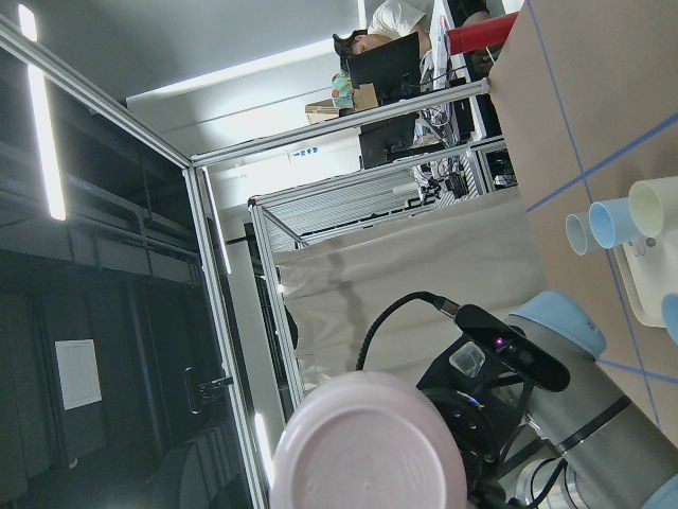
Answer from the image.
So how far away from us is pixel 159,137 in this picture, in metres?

Around 1.258 metres

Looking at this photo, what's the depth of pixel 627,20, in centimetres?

Around 71.8 centimetres

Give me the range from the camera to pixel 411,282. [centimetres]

Around 196.2 centimetres

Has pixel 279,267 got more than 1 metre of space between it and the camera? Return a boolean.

True

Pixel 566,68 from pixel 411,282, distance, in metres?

Around 1.135 metres

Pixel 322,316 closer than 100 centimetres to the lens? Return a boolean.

False

